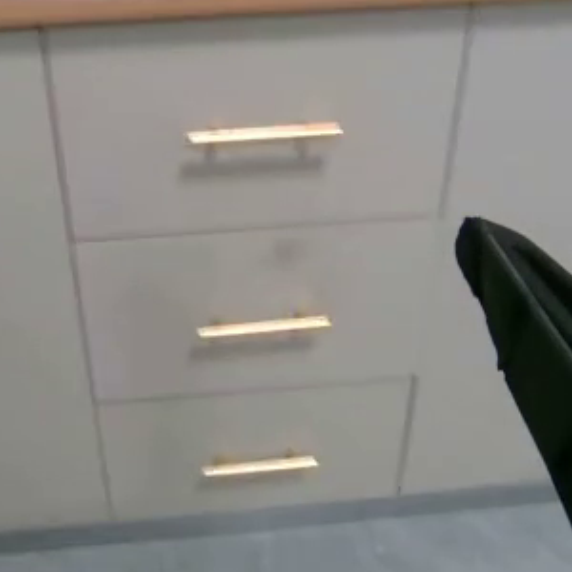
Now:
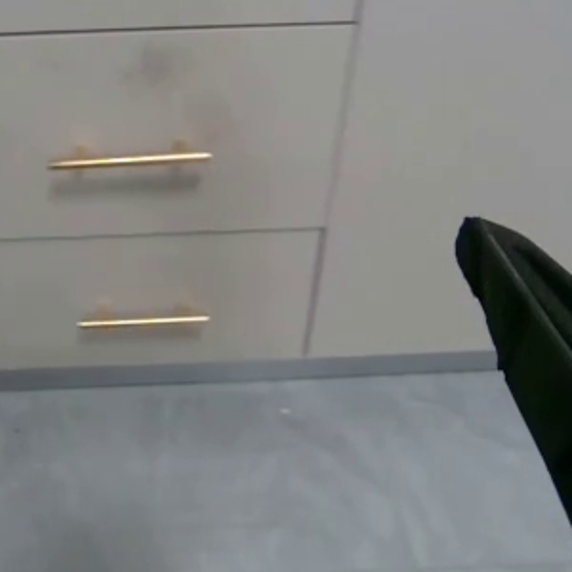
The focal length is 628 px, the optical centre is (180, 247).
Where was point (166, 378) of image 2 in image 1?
[272, 522]
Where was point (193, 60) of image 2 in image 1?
[318, 247]
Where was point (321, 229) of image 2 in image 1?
[412, 378]
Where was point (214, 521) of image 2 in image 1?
out of view
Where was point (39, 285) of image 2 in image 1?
[166, 438]
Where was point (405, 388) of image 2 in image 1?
[491, 520]
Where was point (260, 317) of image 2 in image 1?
[359, 459]
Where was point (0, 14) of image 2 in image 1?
[174, 219]
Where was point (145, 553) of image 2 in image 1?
out of view
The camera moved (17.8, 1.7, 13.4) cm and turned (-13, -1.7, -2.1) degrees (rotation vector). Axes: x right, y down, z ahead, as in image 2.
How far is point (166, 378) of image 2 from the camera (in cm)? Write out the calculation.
In image 1: (272, 522)
Lens distortion: small
With the camera's turn undone = (272, 522) rotated by (13, 1.7, 2.1) degrees = (277, 369)
Parallax in x = 277 - 166 = 111 px
Pixels from centre = 277 - 180 = 97 px
Depth = (focal length * move right - pixels from centre * move ahead) / parallax = (628 * 17.8 - 97 * 13.4) / 111 = (11178.4 - 1299.8) / 111 = 9878.6 / 111 = 89.0 cm
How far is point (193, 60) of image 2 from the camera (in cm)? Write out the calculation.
In image 1: (318, 247)
Lens distortion: small
With the camera's turn undone = (318, 247) rotated by (13, 1.7, 2.1) degrees = (344, 107)
Parallax in x = 344 - 193 = 151 px
Pixels from centre = 344 - 180 = 164 px
Depth = (focal length * move right - pixels from centre * move ahead) / parallax = (628 * 17.8 - 164 * 13.4) / 151 = (11178.4 - 2197.6) / 151 = 8980.8 / 151 = 59.5 cm
